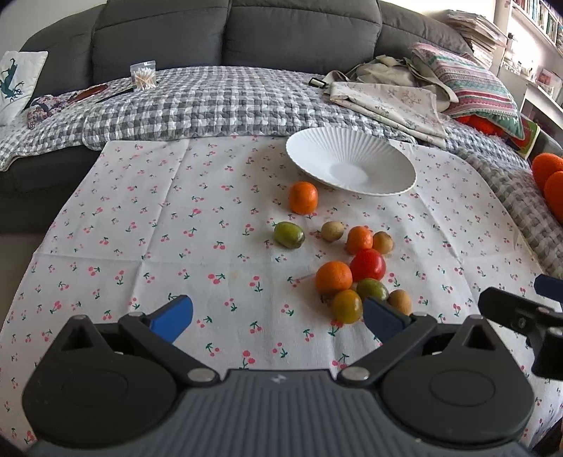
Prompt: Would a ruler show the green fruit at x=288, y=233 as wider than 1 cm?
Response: yes

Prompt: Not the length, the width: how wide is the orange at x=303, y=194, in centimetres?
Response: 3.7 cm

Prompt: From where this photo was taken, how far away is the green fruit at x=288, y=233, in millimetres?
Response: 288 mm

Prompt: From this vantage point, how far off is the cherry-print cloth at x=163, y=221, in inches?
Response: 12.4 in

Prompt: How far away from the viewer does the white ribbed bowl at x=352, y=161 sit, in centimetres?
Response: 44.1 cm

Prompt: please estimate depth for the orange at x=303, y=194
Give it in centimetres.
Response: 32.0 cm

